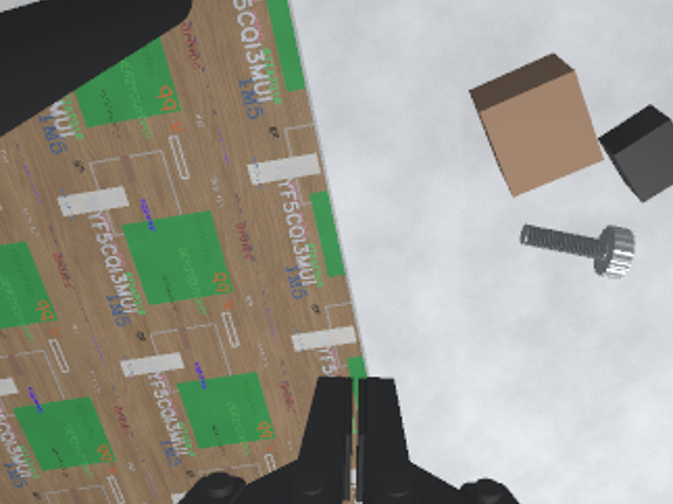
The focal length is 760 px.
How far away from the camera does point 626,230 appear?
16.40 inches

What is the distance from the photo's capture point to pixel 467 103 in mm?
407

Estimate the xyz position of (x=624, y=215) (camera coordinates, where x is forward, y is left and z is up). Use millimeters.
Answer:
(429, -164, 21)

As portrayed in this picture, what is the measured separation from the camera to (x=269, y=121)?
4.270ft

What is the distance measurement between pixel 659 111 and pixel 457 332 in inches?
6.69

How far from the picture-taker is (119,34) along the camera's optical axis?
0.877 m

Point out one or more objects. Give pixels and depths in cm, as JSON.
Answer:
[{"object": "cube", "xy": [536, 123], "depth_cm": 36.3}, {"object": "block", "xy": [649, 153], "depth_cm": 38.2}, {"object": "bolt", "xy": [603, 246], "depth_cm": 41.7}]

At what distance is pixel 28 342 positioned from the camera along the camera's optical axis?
1.501 m

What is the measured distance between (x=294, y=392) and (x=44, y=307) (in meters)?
0.503

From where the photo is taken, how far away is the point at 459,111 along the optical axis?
409 mm

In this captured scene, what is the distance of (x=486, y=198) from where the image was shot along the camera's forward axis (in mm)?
429

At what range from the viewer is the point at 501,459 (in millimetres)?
503

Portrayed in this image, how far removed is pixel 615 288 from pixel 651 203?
5.5cm

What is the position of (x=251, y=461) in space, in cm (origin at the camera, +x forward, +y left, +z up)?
(160.0, 18.0, -44.2)
